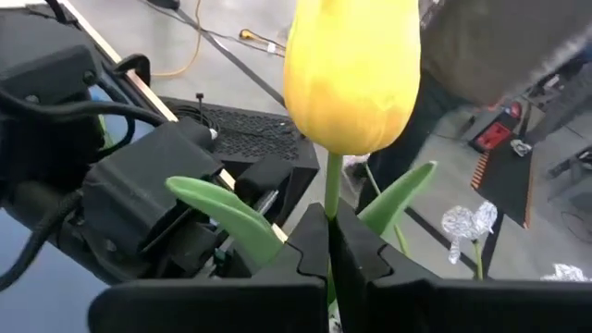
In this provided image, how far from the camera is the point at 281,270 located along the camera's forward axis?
61mm

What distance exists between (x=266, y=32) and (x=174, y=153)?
289.1cm

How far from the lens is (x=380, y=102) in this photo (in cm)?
7.9

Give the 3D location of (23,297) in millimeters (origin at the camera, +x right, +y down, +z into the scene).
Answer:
(-291, 135, 313)

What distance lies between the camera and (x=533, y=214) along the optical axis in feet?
7.894

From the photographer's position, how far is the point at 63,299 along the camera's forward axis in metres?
0.324

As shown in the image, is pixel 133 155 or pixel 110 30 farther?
pixel 110 30

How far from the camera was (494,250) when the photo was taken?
1.956 metres

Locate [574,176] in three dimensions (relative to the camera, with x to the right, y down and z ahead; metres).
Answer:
(2.636, 0.066, 2.835)

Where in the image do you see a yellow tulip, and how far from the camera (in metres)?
(352,68), 0.075 metres

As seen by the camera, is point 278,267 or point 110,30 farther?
point 110,30

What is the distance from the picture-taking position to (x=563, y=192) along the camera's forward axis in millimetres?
2655

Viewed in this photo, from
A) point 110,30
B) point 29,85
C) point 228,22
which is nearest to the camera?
point 29,85

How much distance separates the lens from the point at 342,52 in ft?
0.245

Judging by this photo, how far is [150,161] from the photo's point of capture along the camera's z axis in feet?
0.457

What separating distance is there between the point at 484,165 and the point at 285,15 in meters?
2.427

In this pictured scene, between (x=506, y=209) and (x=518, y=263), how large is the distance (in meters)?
0.496

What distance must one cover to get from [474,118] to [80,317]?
11.143 ft
